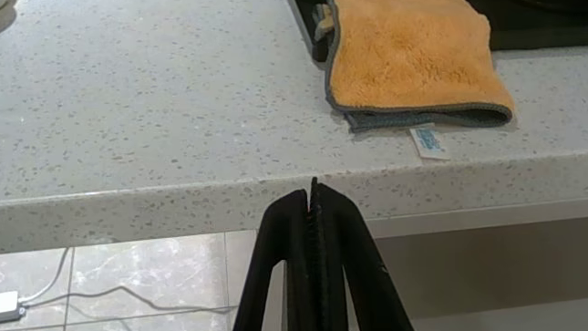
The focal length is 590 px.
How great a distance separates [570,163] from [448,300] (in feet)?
1.303

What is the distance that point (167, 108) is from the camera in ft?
1.234

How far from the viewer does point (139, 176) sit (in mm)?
315

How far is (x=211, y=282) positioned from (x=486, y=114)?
3.534 feet

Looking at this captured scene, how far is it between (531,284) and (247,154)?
1.796 feet

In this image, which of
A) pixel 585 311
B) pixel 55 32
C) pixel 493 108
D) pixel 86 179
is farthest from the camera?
pixel 585 311

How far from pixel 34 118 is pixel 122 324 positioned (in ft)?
3.298

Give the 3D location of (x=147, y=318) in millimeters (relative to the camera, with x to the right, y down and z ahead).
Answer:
(-337, 346, 1275)

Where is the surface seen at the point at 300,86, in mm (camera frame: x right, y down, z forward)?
(3, -53, 402)

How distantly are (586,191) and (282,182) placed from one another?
0.201 meters

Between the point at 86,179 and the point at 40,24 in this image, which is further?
the point at 40,24

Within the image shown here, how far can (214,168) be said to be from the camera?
322 millimetres

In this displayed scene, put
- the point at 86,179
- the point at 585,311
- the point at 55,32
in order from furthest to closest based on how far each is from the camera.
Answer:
1. the point at 585,311
2. the point at 55,32
3. the point at 86,179

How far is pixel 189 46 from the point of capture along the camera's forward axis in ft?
1.475

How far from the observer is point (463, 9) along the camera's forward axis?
433mm

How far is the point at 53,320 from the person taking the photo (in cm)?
125.9

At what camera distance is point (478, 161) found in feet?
1.115

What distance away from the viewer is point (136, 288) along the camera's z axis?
4.377ft

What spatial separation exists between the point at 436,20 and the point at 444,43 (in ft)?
0.073

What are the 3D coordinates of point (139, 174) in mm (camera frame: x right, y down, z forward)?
(-86, 5, 316)

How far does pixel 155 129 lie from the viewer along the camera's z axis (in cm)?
35.5

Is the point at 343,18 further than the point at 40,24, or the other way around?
the point at 40,24

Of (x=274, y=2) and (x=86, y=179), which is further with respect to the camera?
(x=274, y=2)
